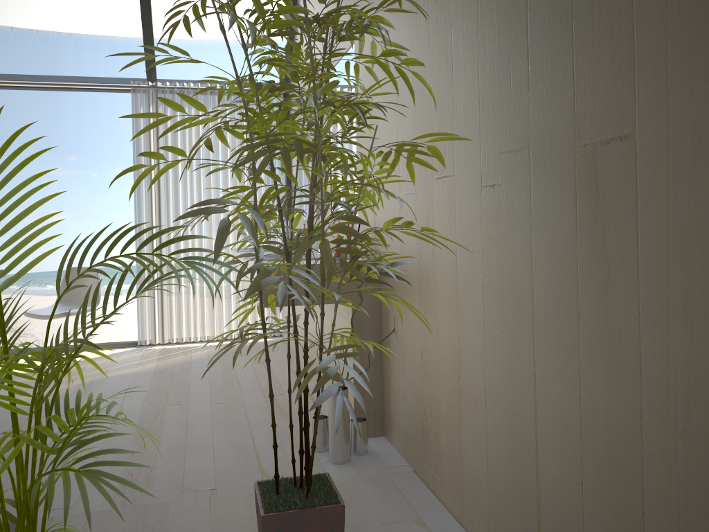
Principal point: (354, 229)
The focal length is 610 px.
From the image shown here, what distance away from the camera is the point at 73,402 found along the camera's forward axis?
3.36m

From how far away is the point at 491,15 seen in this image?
1627mm

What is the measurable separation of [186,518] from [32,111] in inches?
556

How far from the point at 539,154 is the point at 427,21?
0.87 meters

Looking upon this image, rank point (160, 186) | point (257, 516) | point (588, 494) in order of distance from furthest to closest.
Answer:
point (160, 186), point (257, 516), point (588, 494)

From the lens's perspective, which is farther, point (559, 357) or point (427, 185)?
point (427, 185)

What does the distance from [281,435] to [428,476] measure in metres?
0.83

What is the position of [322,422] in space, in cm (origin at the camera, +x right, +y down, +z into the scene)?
(-13, 80, 254)

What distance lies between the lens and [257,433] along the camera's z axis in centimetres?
279

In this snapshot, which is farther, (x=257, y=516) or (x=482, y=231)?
(x=482, y=231)

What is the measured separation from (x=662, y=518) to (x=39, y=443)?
1.19 m

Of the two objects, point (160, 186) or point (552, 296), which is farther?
point (160, 186)

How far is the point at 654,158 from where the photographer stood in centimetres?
106

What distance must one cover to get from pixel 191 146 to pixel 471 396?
3.67m

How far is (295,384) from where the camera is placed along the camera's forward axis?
138 centimetres

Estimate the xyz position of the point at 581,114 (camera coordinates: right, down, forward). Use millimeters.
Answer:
(465, -235, 1258)

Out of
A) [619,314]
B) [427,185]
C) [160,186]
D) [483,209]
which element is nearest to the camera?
[619,314]

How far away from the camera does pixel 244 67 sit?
49.4 feet

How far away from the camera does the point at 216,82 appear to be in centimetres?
164

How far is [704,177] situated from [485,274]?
2.62 feet

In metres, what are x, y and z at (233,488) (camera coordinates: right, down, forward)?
(-0.44, 0.93, 2.21)

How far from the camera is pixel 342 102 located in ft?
5.19

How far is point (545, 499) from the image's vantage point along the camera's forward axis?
143 centimetres
